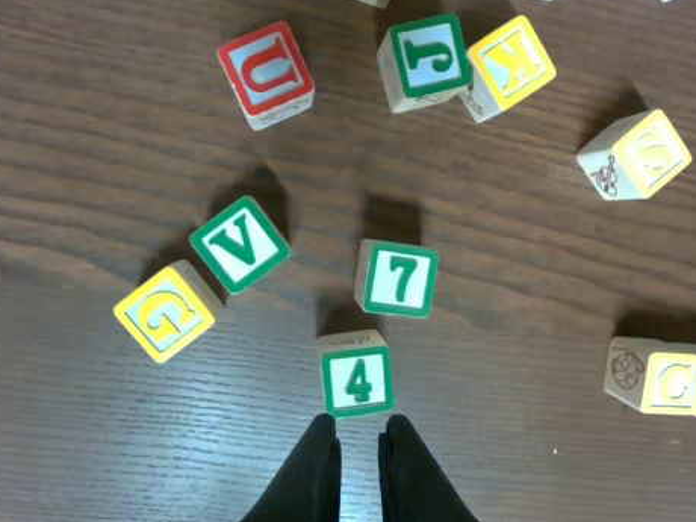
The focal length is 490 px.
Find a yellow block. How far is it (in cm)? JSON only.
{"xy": [509, 56], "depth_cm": 20.6}
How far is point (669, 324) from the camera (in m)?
0.263
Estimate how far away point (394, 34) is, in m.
0.199
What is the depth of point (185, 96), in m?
0.220
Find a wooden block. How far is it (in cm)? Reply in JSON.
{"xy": [264, 64], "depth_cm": 19.3}
